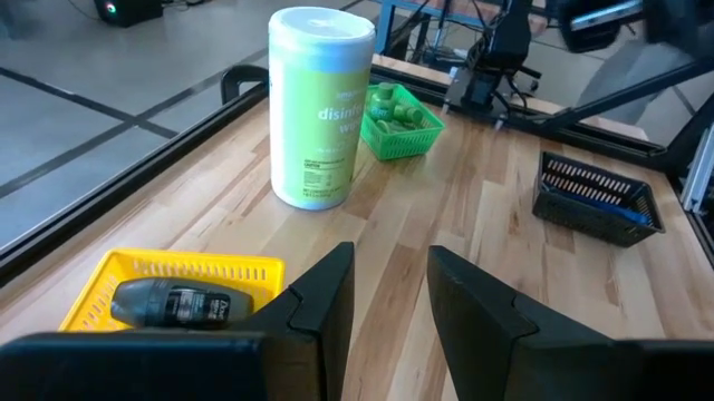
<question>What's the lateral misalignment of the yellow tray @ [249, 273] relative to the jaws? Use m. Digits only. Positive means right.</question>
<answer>-0.111</answer>
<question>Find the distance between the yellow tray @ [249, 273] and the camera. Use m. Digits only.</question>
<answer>0.331</answer>
